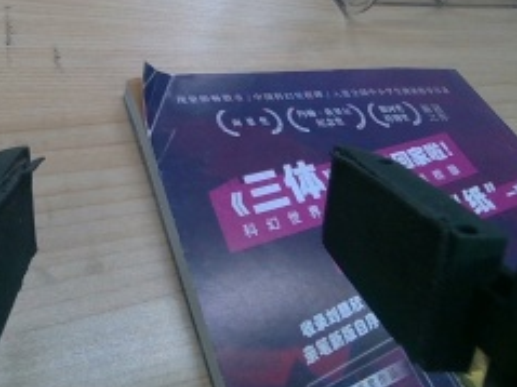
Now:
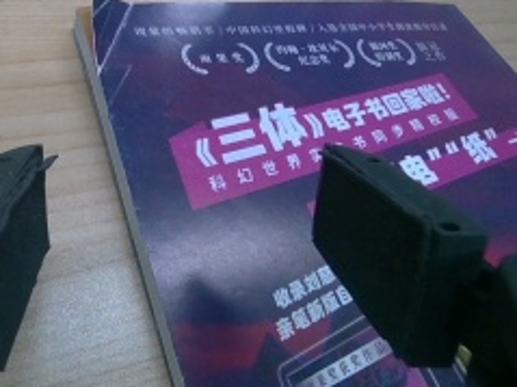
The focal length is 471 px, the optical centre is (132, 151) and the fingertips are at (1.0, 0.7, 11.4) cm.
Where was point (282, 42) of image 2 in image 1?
[302, 107]
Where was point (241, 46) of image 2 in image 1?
[266, 111]
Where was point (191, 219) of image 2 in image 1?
[229, 260]
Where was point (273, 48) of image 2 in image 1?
[294, 112]
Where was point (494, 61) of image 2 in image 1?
[492, 121]
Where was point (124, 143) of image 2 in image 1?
[172, 196]
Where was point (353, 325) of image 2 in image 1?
[369, 353]
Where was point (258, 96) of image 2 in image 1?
[283, 154]
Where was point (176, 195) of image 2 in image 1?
[216, 240]
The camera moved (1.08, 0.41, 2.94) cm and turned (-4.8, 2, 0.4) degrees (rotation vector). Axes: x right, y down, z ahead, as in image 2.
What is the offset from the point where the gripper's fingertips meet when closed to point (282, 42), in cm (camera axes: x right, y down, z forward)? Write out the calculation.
In image 1: (302, 107)
Lens distortion: small
With the camera's turn undone = (302, 107) rotated by (4.8, -2, -0.4) degrees = (285, 66)
Parallax in y = 66 − 42 = 24 px
Pixels from centre = 66 − 151 = -85 px
Depth = (focal length × move down − pixels from centre × move ahead) ÷ parallax = (471 × 0.41 − (-85) × 2.94) ÷ 24 = (193.11 − (-249.9)) ÷ 24 = 443.01 ÷ 24 = 18.5 cm
Right of the camera = (x − centre x) × depth ÷ focal length = (282 − 132) × 18.5 ÷ 471 = 5.9 cm
Down from the camera = (y − centre y) × depth ÷ focal length = (42 − 151) × 18.5 ÷ 471 = -4.3 cm
From the fingertips = (right, down, depth) − fingertips = (5.9, -4.3, 18.5) − (1.0, 0.7, 11.4) = (4.9, -5.0, 7.1) cm
Would closing now pinch that exact spot? no
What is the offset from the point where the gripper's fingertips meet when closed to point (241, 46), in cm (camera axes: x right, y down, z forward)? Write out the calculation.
In image 1: (266, 111)
Lens distortion: small
With the camera's turn undone = (266, 111) rotated by (4.8, -2, -0.4) degrees = (249, 71)
Parallax in y = 71 − 46 = 25 px
Pixels from centre = 71 − 151 = -80 px
Depth = (focal length × move down − pixels from centre × move ahead) ÷ parallax = (471 × 0.41 − (-80) × 2.94) ÷ 25 = (193.11 − (-235.2)) ÷ 25 = 428.31 ÷ 25 = 17.1 cm
Right of the camera = (x − centre x) × depth ÷ focal length = (241 − 132) × 17.1 ÷ 471 = 4.0 cm
Down from the camera = (y − centre y) × depth ÷ focal length = (46 − 151) × 17.1 ÷ 471 = -3.8 cm
From the fingertips = (right, down, depth) − fingertips = (4.0, -3.8, 17.1) − (1.0, 0.7, 11.4) = (3.0, -4.5, 5.7) cm
Would closing now pinch that exact spot? no
